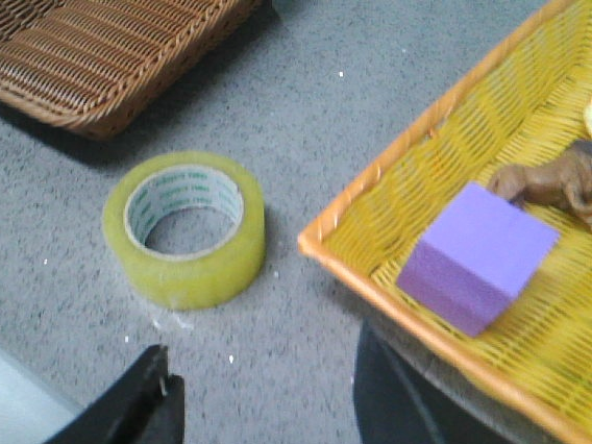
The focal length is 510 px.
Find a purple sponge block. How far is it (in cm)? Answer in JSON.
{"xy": [477, 255], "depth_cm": 29.2}
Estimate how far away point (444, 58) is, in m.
0.501
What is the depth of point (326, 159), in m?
0.435
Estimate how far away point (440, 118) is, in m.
0.377
